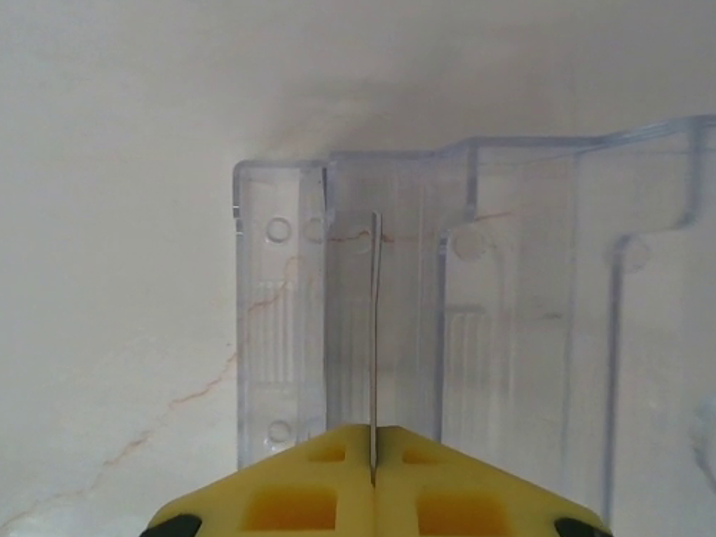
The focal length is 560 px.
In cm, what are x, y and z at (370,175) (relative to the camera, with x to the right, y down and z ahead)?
(0.4, -2.7, 16.4)

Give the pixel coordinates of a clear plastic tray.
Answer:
(529, 337)

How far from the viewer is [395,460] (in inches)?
3.10

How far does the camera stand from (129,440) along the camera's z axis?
175 mm

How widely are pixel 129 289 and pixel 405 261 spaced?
83 millimetres

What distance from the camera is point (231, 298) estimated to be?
0.169 m

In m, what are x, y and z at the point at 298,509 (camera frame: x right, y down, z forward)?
(-0.008, 0.031, 0.074)

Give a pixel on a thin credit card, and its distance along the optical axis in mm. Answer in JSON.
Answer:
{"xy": [373, 325], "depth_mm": 168}

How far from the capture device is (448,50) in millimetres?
160

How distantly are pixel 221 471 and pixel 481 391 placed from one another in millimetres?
84

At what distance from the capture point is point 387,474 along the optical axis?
7.4cm

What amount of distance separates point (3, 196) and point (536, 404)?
172mm

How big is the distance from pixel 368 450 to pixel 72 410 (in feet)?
0.427

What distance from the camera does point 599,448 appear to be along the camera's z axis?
0.173 meters

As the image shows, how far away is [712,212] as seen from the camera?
0.163 metres

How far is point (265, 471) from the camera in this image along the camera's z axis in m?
0.075
